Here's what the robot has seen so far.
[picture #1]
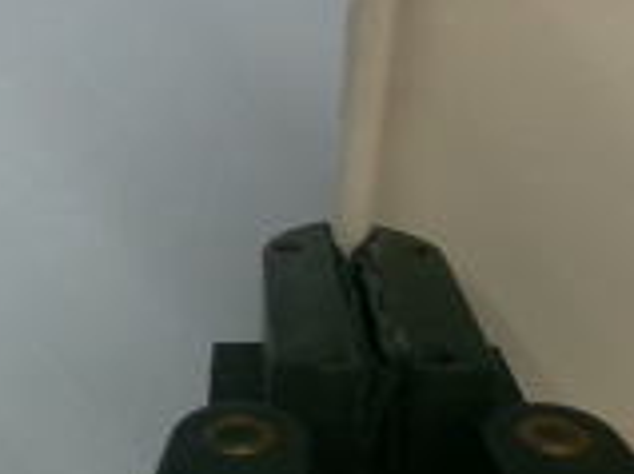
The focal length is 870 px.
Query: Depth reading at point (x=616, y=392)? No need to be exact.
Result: Roughly 100 mm.
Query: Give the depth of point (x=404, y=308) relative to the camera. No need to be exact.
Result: Depth: 79 mm.
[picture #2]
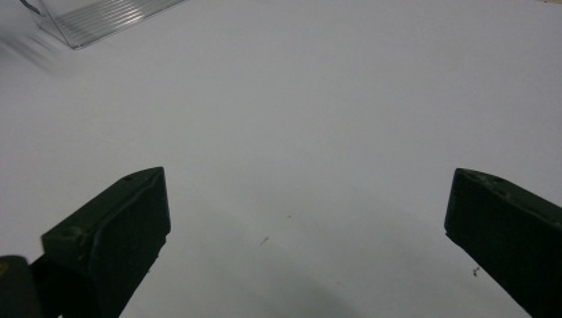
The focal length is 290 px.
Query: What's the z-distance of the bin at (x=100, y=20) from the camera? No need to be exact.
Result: Roughly 334 mm.
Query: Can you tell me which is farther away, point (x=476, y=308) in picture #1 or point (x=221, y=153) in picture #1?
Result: Point (x=221, y=153) in picture #1, by depth.
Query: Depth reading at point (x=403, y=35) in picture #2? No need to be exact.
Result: It's about 281 mm away.
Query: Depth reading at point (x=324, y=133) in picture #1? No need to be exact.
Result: It's about 167 mm away.
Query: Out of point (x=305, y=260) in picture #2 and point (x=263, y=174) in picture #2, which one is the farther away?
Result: Point (x=263, y=174) in picture #2, I'd say.
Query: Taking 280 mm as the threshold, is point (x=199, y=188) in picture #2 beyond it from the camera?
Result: Nope
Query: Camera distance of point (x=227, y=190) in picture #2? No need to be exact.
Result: Approximately 174 mm.
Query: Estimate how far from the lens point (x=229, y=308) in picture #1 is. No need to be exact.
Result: Maybe 159 mm.
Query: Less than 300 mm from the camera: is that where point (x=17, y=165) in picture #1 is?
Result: Yep
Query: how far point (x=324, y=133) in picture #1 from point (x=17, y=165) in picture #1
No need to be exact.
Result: The distance is about 58 mm.
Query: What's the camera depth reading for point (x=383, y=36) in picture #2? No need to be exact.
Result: Roughly 280 mm.
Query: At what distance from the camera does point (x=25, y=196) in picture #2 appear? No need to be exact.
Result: Somewhere near 177 mm.
